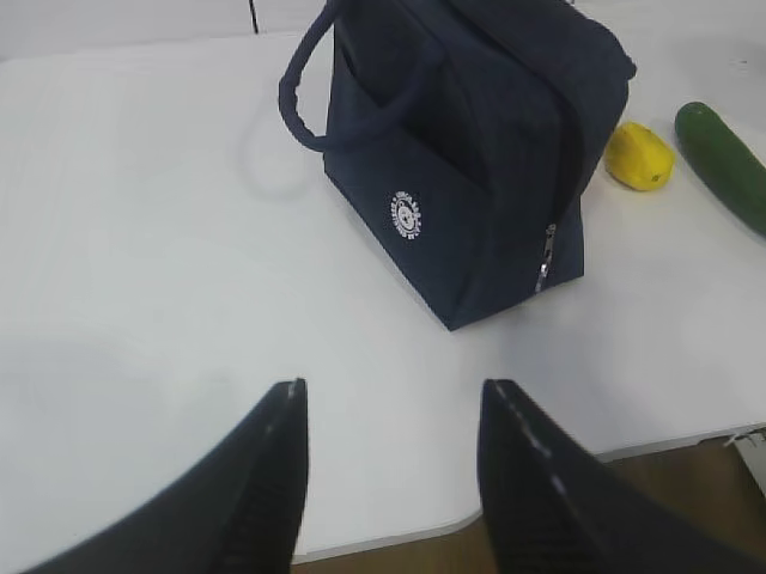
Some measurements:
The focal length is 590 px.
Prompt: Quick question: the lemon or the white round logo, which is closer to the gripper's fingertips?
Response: white round logo

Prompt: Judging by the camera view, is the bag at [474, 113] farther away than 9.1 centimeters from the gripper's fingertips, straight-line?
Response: yes

